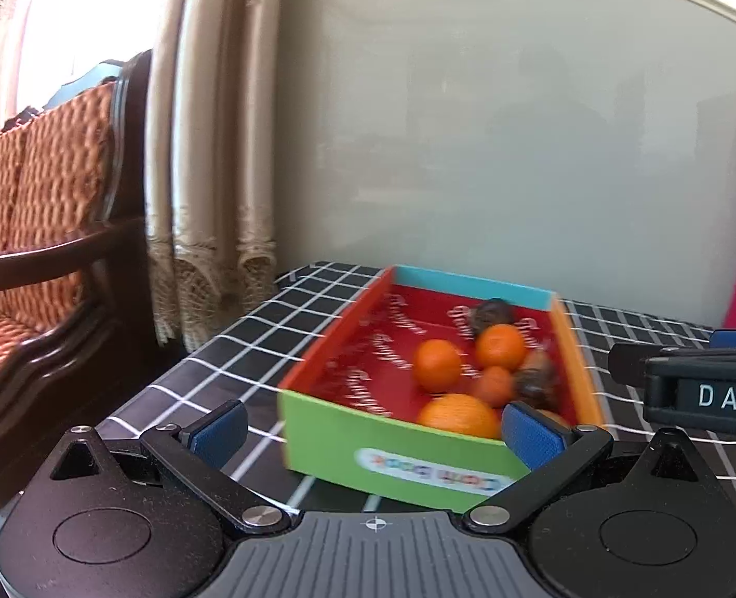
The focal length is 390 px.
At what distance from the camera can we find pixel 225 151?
542 millimetres

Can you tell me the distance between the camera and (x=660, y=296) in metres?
0.489

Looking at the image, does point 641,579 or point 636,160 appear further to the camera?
point 636,160

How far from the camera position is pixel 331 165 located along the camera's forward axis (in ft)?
1.978

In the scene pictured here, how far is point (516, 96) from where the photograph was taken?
1.574 feet

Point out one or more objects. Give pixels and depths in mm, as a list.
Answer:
- shallow cardboard box [391,450]: 176 mm

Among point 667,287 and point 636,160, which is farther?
point 667,287

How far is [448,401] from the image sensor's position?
0.186 m

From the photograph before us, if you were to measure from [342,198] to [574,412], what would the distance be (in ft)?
1.628

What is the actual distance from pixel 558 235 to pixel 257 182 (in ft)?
1.512

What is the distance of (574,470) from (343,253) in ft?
1.940

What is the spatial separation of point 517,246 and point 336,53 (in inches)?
16.57

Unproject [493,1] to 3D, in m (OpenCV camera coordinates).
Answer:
(0.184, -0.451, 0.435)

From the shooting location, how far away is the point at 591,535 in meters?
0.048

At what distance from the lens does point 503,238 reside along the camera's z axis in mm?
553

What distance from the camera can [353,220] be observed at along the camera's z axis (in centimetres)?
62.1

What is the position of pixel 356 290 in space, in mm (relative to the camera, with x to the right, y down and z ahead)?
(-14, -11, 490)

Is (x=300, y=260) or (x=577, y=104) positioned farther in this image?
(x=300, y=260)
